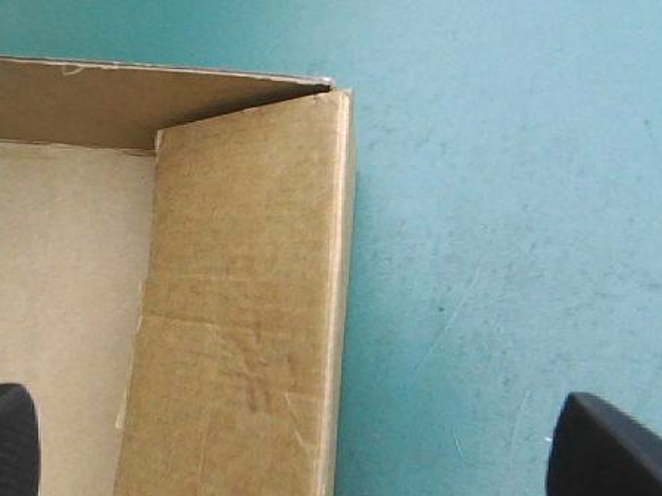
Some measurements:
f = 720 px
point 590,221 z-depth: 31.6 cm.
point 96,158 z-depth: 32.8 cm.
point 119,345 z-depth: 32.0 cm.
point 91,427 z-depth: 31.8 cm.
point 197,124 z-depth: 25.9 cm.
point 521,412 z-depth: 31.0 cm.
